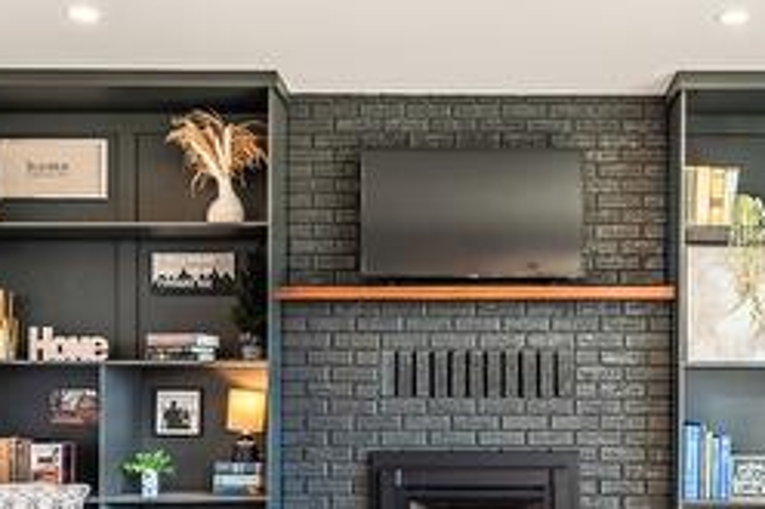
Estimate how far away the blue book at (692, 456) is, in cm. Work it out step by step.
Edges: (693, 422), (692, 500)
Actual span ≈ 32.6 cm
Span in the image = √((693 - 692)² + (500 - 422)²) = 78 px
Focal length ≈ 970 px
Distance = focal length · actual span / span in the image = 970 · 32.6 / 78 = 405.4 cm
